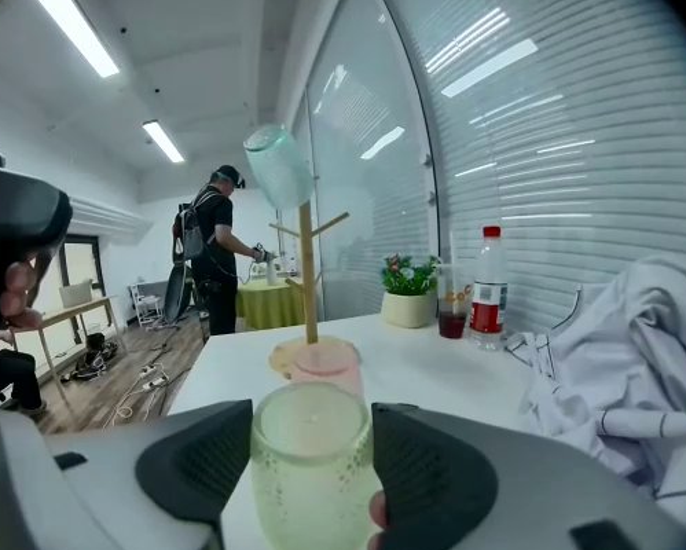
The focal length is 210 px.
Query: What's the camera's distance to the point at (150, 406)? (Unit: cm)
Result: roughly 91.6 cm
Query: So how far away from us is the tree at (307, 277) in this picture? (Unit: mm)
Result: roughly 338 mm
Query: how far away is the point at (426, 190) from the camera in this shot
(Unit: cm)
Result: roughly 56.3 cm
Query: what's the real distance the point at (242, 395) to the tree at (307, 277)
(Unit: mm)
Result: roughly 207 mm
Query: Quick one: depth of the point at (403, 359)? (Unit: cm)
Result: roughly 34.9 cm
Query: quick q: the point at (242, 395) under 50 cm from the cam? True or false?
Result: true
